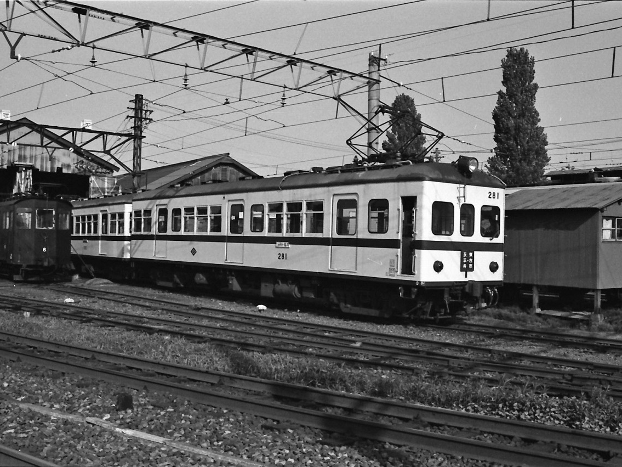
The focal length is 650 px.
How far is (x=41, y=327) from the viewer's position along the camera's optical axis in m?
12.6

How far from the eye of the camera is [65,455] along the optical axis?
216 inches

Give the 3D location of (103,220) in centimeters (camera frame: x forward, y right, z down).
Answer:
(2560, -824, -50)

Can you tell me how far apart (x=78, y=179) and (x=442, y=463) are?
3860 cm

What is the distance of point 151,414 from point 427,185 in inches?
305

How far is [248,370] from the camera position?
894 centimetres

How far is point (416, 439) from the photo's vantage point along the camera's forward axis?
5.83 m

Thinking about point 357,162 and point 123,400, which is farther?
point 357,162

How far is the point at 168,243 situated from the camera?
67.0 ft

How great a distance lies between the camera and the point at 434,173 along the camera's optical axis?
1296 cm

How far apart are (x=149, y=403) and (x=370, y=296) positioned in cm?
777

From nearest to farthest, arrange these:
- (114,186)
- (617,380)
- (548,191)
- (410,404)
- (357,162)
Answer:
(410,404)
(617,380)
(357,162)
(548,191)
(114,186)

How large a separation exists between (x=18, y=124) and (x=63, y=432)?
26.0 meters

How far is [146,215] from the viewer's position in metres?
21.9

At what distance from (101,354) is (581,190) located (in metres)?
13.3

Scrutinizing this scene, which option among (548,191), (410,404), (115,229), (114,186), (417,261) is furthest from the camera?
(114,186)

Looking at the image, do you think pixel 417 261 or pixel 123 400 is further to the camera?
pixel 417 261

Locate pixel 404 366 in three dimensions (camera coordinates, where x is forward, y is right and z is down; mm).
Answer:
(8916, 1287, 1839)

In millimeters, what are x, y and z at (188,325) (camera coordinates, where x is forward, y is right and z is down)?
(12763, -2417, 1821)

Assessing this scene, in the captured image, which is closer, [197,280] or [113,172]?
[197,280]

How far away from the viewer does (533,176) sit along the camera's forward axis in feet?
116

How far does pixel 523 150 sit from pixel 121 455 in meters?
33.5

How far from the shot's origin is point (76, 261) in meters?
28.5
